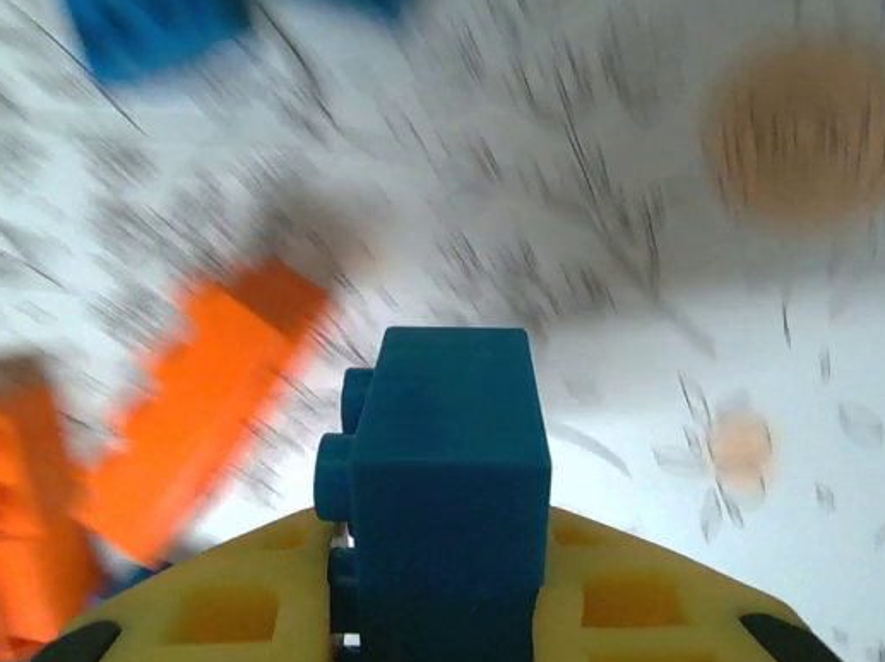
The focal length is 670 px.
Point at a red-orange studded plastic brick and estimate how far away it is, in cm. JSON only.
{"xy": [218, 377], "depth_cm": 13.1}
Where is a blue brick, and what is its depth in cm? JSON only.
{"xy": [439, 474], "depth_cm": 6.8}
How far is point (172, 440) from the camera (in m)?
0.134
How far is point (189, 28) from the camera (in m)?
0.129
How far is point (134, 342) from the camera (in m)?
0.167
